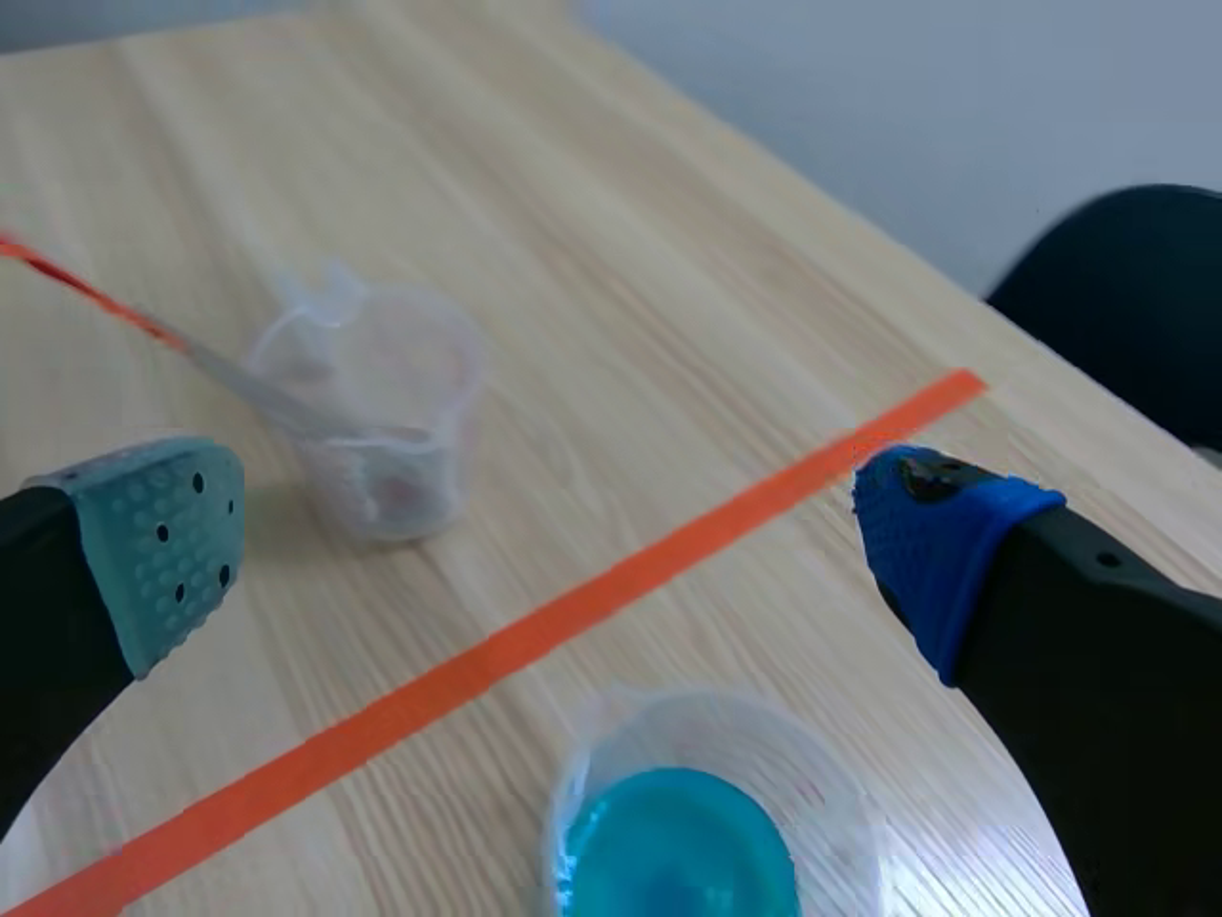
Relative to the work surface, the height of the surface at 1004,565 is 23.9 centimeters.
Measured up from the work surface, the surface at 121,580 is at 22.9 centimeters.
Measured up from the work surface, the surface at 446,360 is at 6.7 centimeters.
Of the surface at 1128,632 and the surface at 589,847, the surface at 589,847 is lower.
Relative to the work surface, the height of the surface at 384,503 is 4.0 centimeters.
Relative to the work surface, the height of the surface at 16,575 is 24.0 centimeters.
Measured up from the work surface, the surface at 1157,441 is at 0.0 centimeters.
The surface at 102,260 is 0.0 centimeters above the work surface.
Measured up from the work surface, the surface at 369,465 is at 6.7 centimeters.
